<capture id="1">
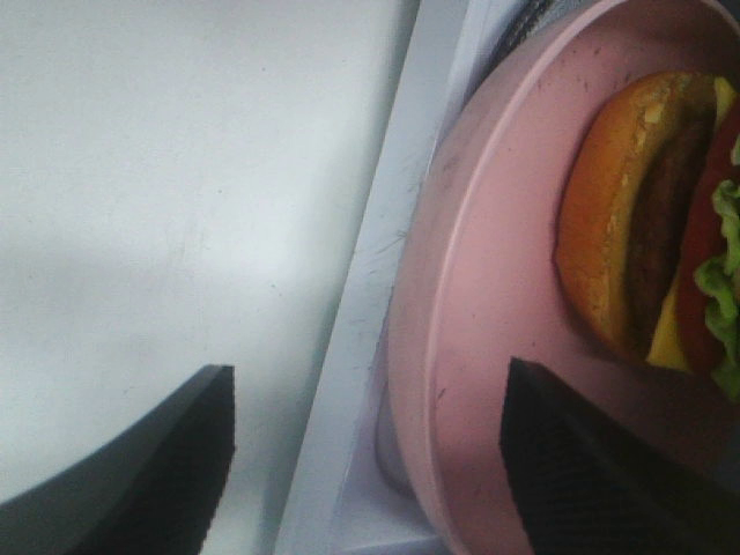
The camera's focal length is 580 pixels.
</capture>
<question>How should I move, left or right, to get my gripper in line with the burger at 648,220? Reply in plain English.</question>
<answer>It's right for the burger at 648,220.</answer>
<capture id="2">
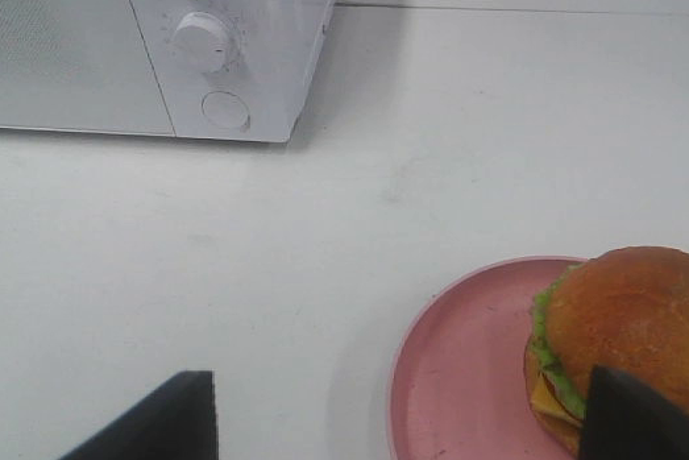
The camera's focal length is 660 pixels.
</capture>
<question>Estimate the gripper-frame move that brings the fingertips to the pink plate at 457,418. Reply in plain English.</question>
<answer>I'd say 3.9 cm to the right, 15.7 cm down and 22.0 cm forward.</answer>
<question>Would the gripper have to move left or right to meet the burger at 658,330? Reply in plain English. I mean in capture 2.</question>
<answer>Right, I think.</answer>
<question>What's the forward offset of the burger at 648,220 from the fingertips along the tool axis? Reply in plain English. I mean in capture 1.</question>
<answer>I'd say 9.3 cm.</answer>
